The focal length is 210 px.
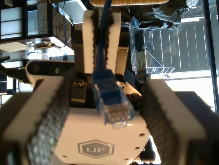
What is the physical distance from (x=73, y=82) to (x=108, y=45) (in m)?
0.029

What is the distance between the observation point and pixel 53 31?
68.52 inches

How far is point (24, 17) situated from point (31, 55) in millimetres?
654

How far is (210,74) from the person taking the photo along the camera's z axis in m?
2.537

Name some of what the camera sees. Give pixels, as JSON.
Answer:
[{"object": "plug", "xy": [113, 107]}]

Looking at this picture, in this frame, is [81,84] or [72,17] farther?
[72,17]

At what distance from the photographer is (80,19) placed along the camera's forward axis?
1.954 m

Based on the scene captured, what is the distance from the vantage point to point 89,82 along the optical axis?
0.399ft

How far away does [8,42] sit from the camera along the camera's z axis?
5.610ft

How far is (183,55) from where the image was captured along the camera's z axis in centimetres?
257.0

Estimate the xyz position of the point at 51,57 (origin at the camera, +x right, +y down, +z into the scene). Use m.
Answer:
(-0.586, -0.266, 2.153)

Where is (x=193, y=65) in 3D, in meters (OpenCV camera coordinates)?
(1.035, -0.223, 2.563)

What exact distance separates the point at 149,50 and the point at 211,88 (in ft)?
2.893

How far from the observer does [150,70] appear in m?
2.619

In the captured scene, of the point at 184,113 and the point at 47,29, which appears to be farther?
the point at 47,29

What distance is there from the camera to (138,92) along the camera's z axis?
0.120m

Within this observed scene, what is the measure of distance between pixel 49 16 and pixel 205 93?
197.8 cm
